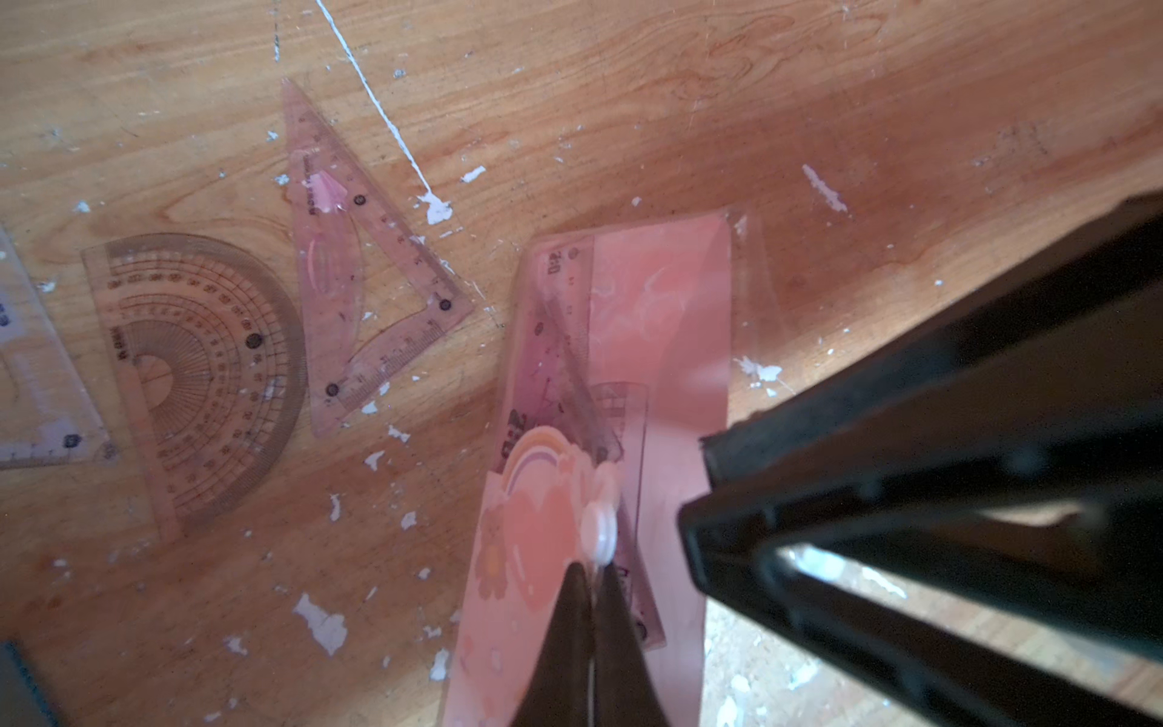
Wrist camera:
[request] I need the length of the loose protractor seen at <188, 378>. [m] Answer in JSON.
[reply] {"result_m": 0.091}
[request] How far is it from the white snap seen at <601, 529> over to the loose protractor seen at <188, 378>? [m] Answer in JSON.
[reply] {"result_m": 0.148}
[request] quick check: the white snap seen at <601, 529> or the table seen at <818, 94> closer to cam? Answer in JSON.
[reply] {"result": "white snap"}
